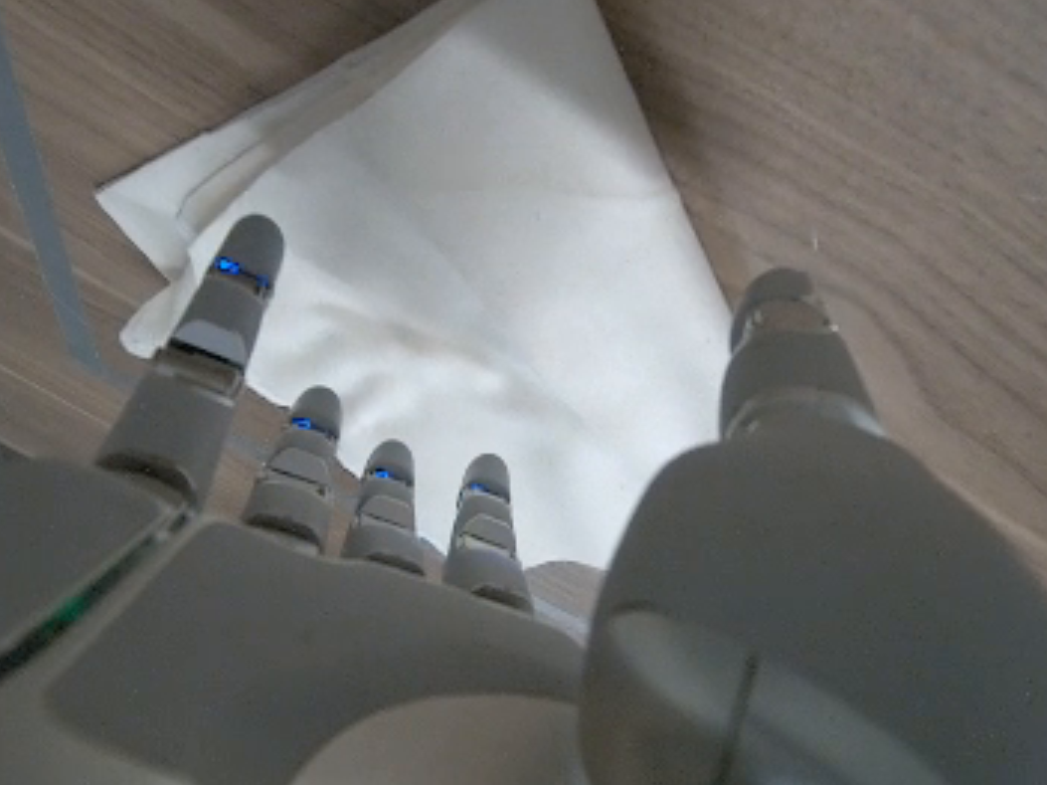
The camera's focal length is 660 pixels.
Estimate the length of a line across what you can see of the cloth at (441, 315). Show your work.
True size ≈ 22.2 cm
Opposite edges: (310, 81), (579, 560)
Size in the image = √((579 − 310)² + (560 − 81)²) = 549 px
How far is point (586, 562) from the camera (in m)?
0.33
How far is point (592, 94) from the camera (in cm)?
15.2
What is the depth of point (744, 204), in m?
0.17
